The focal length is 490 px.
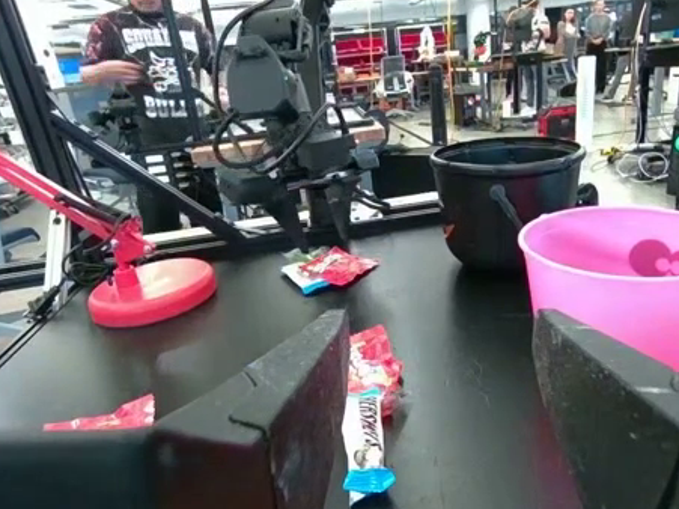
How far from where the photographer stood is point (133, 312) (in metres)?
0.575

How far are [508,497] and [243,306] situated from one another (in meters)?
0.378

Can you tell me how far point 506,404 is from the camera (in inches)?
13.93

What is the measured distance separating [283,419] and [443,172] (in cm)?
50.0

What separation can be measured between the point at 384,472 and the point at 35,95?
0.664 m

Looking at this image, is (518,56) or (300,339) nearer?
(300,339)

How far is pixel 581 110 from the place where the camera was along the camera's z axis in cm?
420.8

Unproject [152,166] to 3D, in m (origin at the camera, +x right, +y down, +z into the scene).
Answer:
(-0.767, -0.366, 2.131)

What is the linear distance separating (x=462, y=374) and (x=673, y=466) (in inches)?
13.75

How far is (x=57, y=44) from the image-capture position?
4.107 m

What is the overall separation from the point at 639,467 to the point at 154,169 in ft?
7.380

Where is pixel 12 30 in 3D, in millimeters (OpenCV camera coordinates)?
(-404, -279, 658)

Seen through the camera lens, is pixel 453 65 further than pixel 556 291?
Yes

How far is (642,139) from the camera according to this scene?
3.839 metres

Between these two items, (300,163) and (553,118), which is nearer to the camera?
(300,163)

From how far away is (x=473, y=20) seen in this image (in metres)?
4.525

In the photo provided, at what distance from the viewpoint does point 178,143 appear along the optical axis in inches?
84.21

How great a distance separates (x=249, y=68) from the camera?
1.581ft

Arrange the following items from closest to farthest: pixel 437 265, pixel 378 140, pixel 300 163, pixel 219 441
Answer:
pixel 219 441 → pixel 300 163 → pixel 437 265 → pixel 378 140

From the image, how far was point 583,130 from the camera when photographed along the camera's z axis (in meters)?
4.230

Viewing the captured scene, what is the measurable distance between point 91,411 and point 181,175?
1812mm

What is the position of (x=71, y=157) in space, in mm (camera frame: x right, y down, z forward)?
(-368, -135, 720)

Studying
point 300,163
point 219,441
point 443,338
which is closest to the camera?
point 219,441
